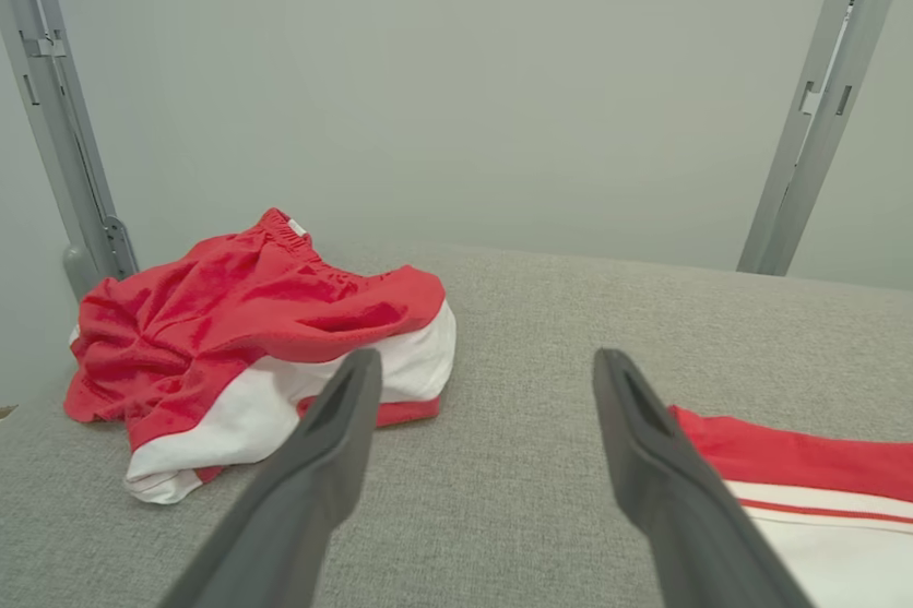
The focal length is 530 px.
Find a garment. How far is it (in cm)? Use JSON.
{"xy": [232, 371], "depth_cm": 24.8}
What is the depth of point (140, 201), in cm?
81.8
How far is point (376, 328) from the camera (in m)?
0.256
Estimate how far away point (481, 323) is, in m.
0.361
